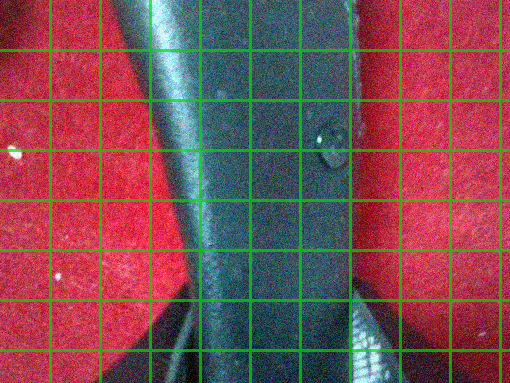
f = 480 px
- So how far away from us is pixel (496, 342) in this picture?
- 8.0 inches
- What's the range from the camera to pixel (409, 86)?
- 7.5 inches
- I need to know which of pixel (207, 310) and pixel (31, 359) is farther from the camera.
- pixel (31, 359)
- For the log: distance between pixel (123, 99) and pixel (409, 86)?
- 4.4 inches
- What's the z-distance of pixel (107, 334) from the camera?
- 7.7 inches
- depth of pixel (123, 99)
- 7.4 inches
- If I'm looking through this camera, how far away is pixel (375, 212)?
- 7.7 inches
